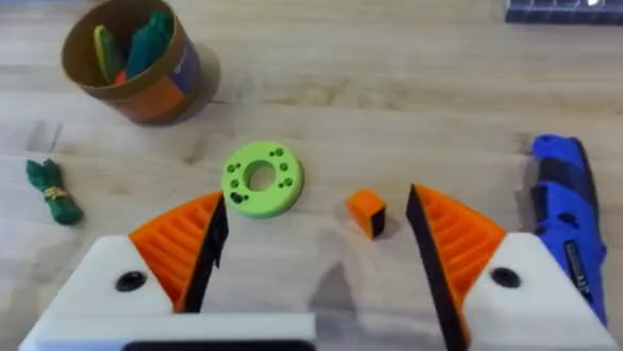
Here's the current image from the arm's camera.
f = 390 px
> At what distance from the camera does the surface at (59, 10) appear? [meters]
approximately 0.61 m
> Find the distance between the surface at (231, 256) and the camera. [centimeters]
approximately 42 cm
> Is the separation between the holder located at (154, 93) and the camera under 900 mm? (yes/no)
yes
